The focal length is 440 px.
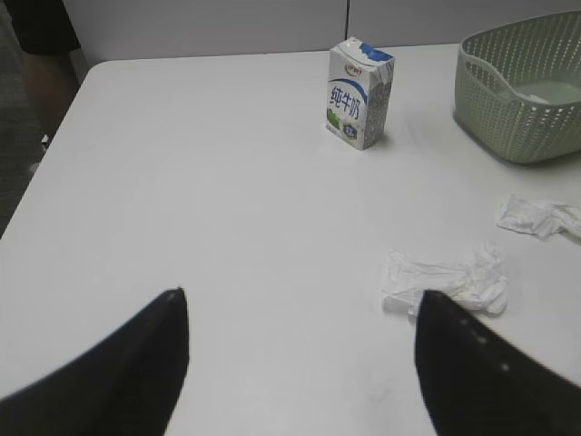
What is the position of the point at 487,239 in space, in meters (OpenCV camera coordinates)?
(0.187, 0.033, 0.433)

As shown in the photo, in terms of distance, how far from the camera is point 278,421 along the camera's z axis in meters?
0.328

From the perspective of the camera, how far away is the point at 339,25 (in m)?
0.655

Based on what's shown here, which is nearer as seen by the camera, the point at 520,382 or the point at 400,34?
the point at 520,382

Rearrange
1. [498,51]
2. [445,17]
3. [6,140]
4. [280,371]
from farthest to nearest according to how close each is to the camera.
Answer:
[6,140] → [445,17] → [498,51] → [280,371]

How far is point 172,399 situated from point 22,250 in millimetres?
412

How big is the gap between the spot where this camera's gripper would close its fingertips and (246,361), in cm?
25.9

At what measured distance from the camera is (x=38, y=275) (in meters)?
0.422

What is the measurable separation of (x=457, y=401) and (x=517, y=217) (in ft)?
1.321

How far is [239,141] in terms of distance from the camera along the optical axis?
54.7 centimetres

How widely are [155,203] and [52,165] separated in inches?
5.91

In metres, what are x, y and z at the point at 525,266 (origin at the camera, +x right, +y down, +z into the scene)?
(0.212, 0.056, 0.410)

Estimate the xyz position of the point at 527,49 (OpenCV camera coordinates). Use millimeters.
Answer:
(286, -189, 549)

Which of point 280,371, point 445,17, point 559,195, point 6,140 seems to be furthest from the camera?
point 6,140

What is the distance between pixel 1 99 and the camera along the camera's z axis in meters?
1.857

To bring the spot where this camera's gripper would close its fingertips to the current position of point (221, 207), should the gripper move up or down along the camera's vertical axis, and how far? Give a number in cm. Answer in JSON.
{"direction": "up", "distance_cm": 2.9}

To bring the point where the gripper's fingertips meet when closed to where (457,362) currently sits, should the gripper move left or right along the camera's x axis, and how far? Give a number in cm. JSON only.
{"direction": "right", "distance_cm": 3.2}

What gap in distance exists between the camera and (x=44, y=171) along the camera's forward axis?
1.712 ft

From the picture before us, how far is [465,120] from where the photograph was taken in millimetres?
528

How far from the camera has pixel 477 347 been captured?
8.8 centimetres

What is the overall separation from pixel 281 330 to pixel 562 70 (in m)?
0.493

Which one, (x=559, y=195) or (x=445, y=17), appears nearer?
(x=559, y=195)

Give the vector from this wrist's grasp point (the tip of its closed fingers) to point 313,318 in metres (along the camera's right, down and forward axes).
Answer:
(0.015, 0.065, 0.262)

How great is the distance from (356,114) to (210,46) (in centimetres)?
29.6

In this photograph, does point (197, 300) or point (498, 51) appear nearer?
point (197, 300)

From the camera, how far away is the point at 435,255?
421mm

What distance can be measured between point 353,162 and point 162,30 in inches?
14.08
